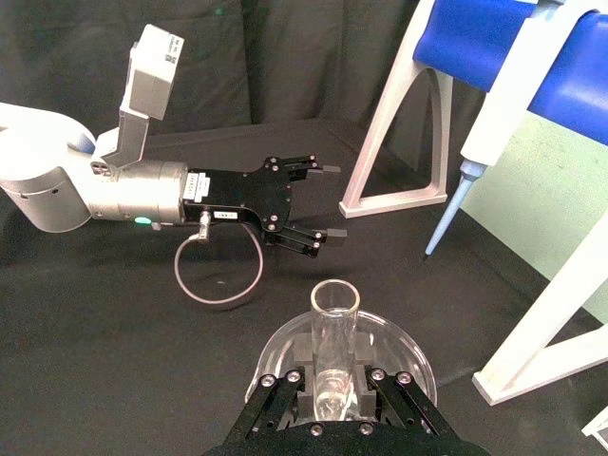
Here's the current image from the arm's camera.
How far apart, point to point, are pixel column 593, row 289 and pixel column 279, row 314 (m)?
0.259m
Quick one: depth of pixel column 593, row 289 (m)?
0.242m
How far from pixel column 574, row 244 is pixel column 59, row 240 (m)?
0.843m
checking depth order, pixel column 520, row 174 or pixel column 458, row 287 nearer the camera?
pixel column 458, row 287
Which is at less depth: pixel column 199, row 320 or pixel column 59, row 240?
pixel column 199, row 320
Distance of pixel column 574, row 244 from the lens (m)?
0.696m
